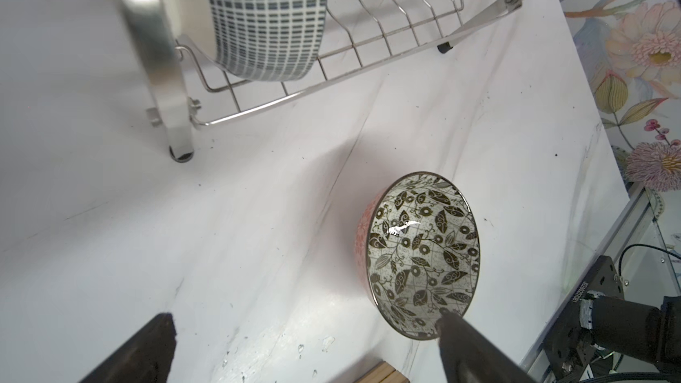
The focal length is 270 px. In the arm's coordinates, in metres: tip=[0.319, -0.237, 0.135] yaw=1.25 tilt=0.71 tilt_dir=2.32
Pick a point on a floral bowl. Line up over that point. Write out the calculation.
Floral bowl: at (416, 236)
Spot straight below the gripper: (242, 269)
Error right in the image ~ 0.164 m
Error up in the image ~ 0.019 m
Image right, in the arm's axes = (cos(yaw), sin(yaw)) = (cos(1.25), sin(1.25)) = (0.315, 0.949)
Image up, in the arm's axes = (-sin(yaw), cos(yaw)) = (-0.949, 0.315)
Move = error right * image right + error up * image up = 0.164 * (0.315, 0.949) + 0.019 * (-0.949, 0.315) = (0.034, 0.162) m
New position = tip + move = (0.319, -0.237) + (0.034, 0.162) = (0.353, -0.075) m
Length of the move = sqrt(0.034**2 + 0.162**2) = 0.166 m
Lined up before the move (within 0.02 m)? 0.166 >= 0.02, so no
